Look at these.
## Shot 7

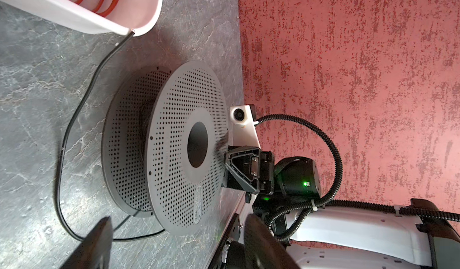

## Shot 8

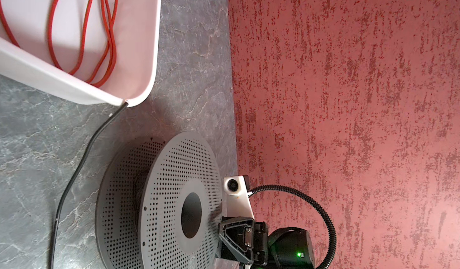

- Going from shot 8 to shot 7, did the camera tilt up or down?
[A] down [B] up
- [A] down
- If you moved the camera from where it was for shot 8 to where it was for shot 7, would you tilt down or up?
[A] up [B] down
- [B] down
